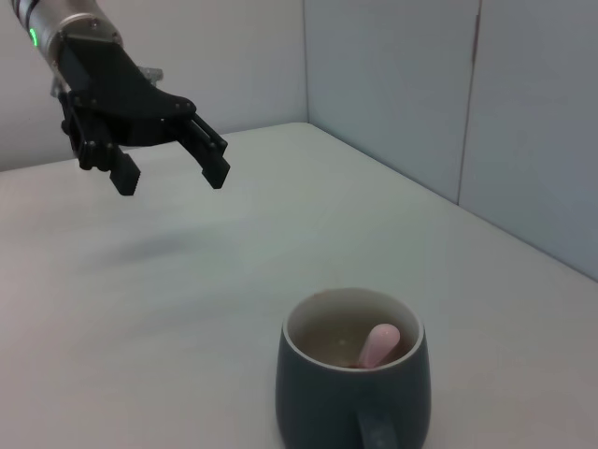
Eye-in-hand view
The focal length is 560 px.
### need distance the cup at x=354, y=383 to the spoon at x=378, y=345
(in m) Answer in JSON.
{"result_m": 0.023}

### Depth of the surface at x=391, y=279 minus depth of the spoon at x=378, y=345 (m)? Answer in JSON.
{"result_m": 0.237}

### How far is it from the surface at x=293, y=224 over to the surface at x=247, y=385 (m)? Answer in JSON.
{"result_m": 0.251}

### If I'm looking through this camera, how far away is the cup at x=354, y=383 (m)? Answer in JSON.
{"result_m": 0.287}

### The surface at x=361, y=135 nearer to the lens than the surface at x=183, y=380? Answer in JSON.
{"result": false}

### Of the two, the surface at x=247, y=385 and the surface at x=25, y=86, which one is farther back? Answer in JSON.
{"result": "surface at x=25, y=86"}

### what depth is the surface at x=155, y=219 at
(in m) Answer in JSON.
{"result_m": 0.641}

